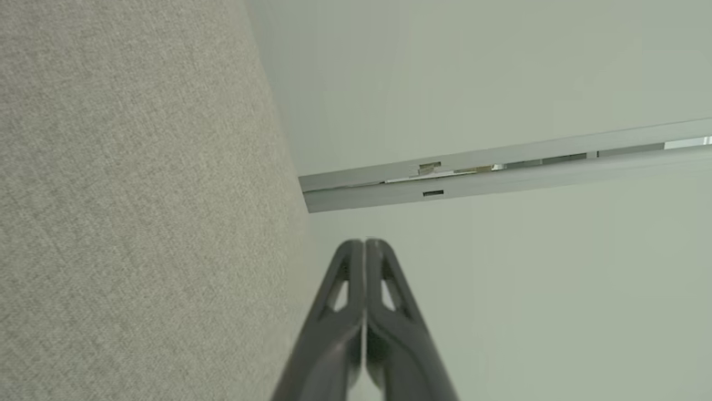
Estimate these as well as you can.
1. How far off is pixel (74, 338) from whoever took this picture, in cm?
17
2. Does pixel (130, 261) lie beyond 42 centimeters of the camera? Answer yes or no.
No
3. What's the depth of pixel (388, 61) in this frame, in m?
0.66
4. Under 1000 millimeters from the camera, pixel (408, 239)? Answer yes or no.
Yes
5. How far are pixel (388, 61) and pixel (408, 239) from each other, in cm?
31
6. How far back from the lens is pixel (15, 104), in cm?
16
